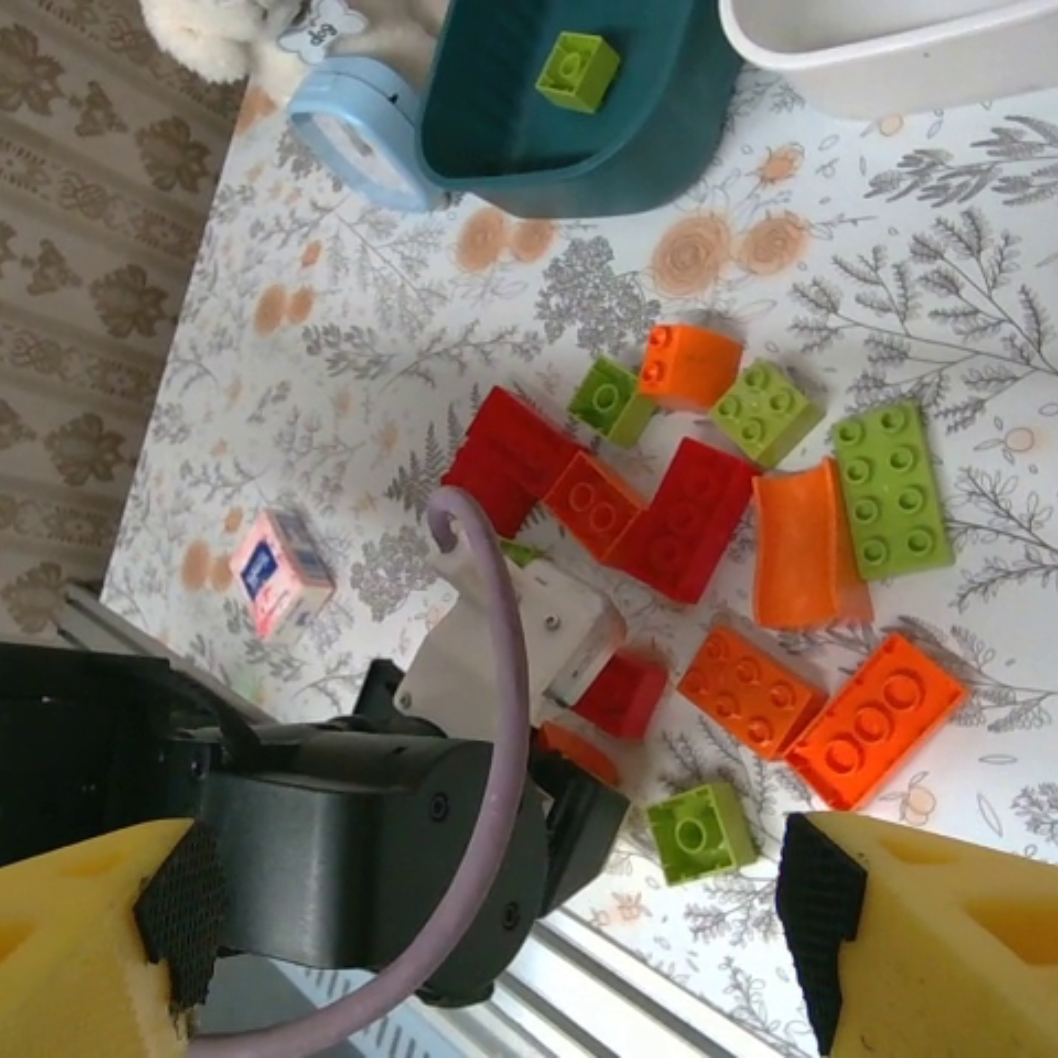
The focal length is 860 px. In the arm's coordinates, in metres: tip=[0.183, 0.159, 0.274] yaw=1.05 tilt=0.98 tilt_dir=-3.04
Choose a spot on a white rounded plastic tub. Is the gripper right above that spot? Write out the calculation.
White rounded plastic tub: at (865, 56)
Going straight down, the gripper lands at: (1014, 802)
Offset right in the picture ≈ 0.012 m (as if seen from straight overhead; perspective puts the point's pixel left of the landing spot)
Offset up in the picture ≈ 0.250 m
Picture right, in the arm's axes = (cos(yaw), sin(yaw)) = (cos(1.05), sin(1.05)) = (0.498, 0.867)
Picture up, in the arm's axes = (-sin(yaw), cos(yaw)) = (-0.867, 0.498)
Move = offset right * picture right + offset up * picture up = 0.012 * (0.498, 0.867) + 0.250 * (-0.867, 0.498) = (-0.211, 0.135) m
New position = tip + move = (0.183, 0.159) + (-0.211, 0.135) = (-0.028, 0.294) m
Distance to move = sqrt((-0.211)^2 + 0.135^2) = 0.250 m
Lined up (within 0.02 m)? 0.250 >= 0.02, so no
